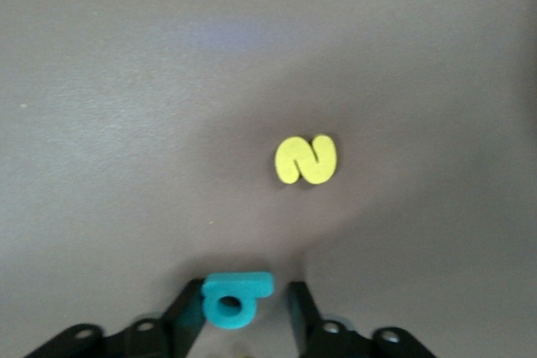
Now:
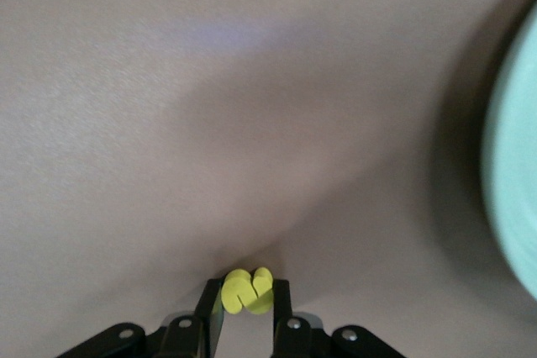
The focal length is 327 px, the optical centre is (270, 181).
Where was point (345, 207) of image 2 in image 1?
[439, 75]
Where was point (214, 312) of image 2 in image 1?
on the gripper
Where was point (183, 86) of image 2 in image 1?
out of view
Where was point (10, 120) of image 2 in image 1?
out of view
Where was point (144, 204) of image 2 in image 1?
[215, 66]
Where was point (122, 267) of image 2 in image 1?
[185, 142]
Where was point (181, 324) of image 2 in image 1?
on the gripper
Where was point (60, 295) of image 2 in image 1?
[118, 173]
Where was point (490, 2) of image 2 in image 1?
out of view
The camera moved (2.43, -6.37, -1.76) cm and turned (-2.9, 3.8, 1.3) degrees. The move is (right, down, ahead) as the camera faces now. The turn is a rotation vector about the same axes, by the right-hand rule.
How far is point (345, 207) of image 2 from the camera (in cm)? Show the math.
In image 1: (439, 75)
Lens distortion: small
Without the rotation = (439, 75) rotated by (2.9, -3.8, -1.3) degrees = (413, 56)
Parallax in y = 56 - 207 = -151 px
Pixels from centre = 56 - 181 = -125 px
Depth = (focal length · move down - pixels from centre · move ahead) / parallax = (327 · (-6.37) - (-125) · (-1.76)) / (-151) = (-2082.99 - 220) / (-151) = -2302.99 / (-151) = 15.3 cm
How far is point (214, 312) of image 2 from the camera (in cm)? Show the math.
In image 1: it moves with the camera, so can't triangulate
Depth ≈ 13.5 cm
